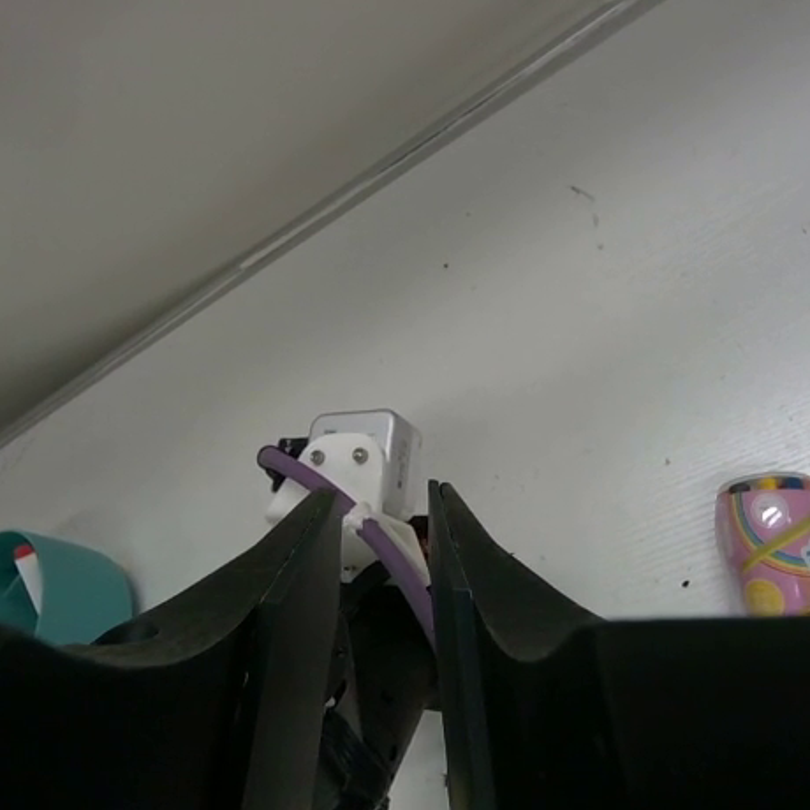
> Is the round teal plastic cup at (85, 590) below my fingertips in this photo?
Yes
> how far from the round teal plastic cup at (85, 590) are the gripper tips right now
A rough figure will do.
About 447 millimeters
